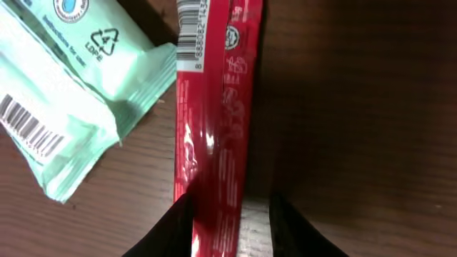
Range to the red stick packet at (219,23) in centimeters? A rough figure will do. Answer in JSON.
=> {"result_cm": 8}
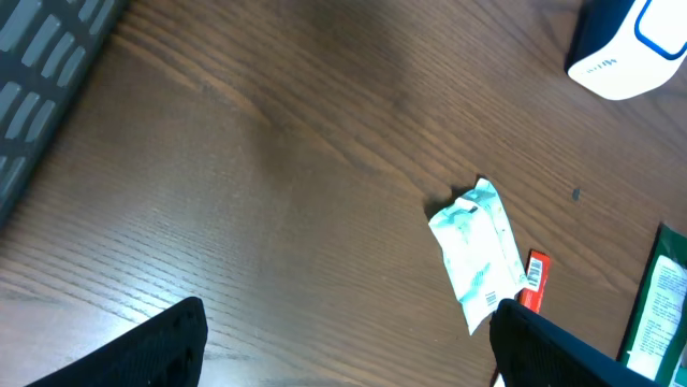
Range to the red packet at (540,261) in centimeters? A rough figure will do. Answer in JSON.
=> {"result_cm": 38}
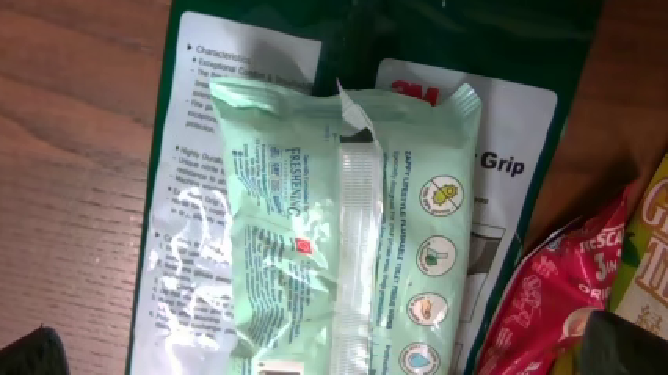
Range to the small light green pack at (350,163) in centimeters? A rough figure will do. Answer in JSON.
=> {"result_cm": 15}
